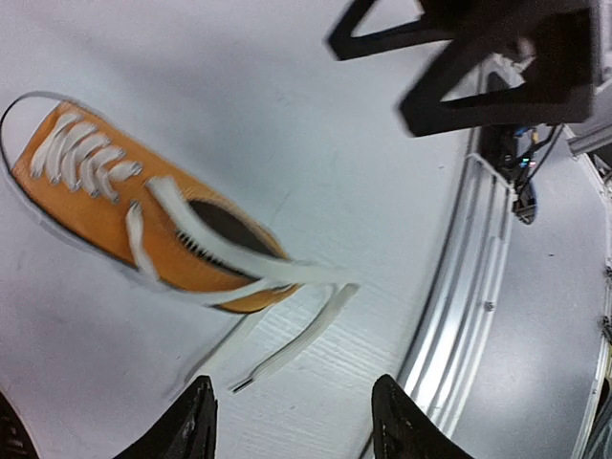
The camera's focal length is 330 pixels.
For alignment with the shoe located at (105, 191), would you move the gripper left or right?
left
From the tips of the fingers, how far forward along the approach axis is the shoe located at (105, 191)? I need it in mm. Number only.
95
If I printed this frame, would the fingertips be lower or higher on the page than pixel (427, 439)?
higher
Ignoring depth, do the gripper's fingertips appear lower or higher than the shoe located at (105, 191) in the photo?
lower
